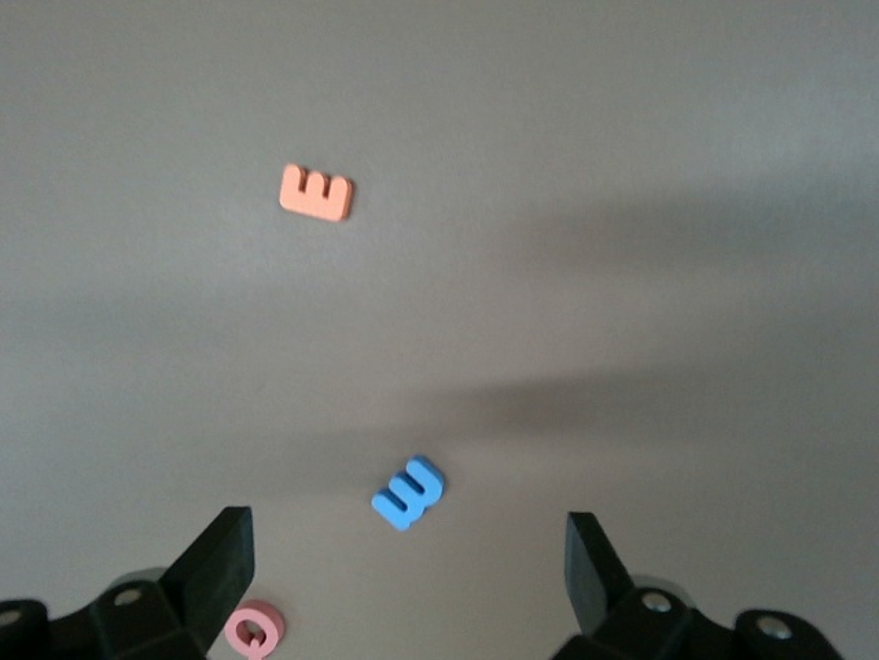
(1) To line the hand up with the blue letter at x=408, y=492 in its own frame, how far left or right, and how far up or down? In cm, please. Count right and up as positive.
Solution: [-0.8, -2.8]
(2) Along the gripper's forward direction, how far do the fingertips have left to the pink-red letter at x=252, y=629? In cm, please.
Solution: 13.8
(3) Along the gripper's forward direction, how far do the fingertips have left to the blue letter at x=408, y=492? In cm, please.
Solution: 10.9
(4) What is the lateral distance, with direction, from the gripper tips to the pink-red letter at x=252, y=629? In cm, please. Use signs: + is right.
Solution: -10.4
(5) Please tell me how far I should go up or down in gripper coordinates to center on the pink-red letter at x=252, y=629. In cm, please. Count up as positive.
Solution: -12.4
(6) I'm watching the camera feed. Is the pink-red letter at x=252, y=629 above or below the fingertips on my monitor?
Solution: below
